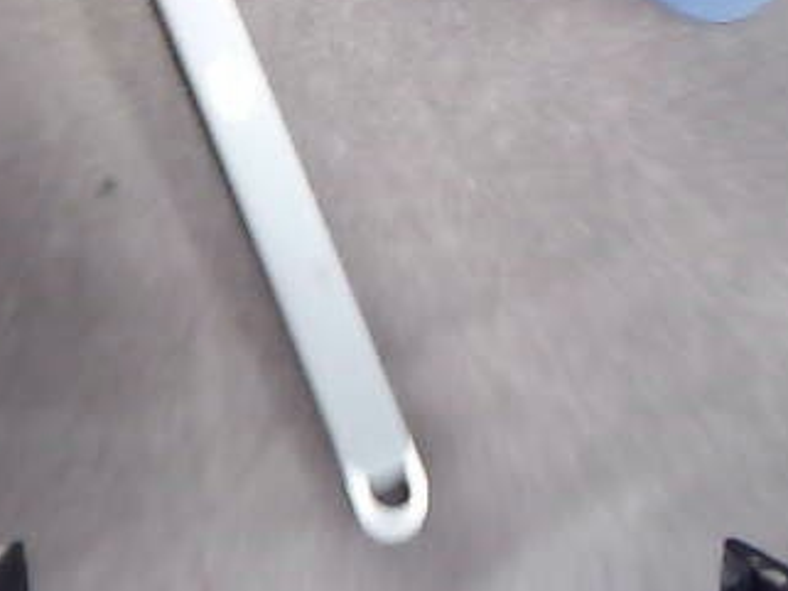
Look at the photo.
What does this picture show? A long white handle with a hanging hole at its end lies on a pale, greyish surface.
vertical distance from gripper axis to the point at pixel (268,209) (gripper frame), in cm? 0.5 up
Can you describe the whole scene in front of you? A white handle runs diagonally from the top left towards the bottom centre, ending in a rounded loop, over a blurry greyish-pink surface. Part of something light blue shows at the top right corner. Dark tips, probably your gripper's fingers, show at the two bottom corners.
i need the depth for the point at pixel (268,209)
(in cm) 29.4
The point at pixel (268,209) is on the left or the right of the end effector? left
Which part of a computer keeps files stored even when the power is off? The hard drive or SSD
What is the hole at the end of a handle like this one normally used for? Hanging it up
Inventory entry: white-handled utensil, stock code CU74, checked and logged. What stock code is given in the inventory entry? The stock code is CU74.
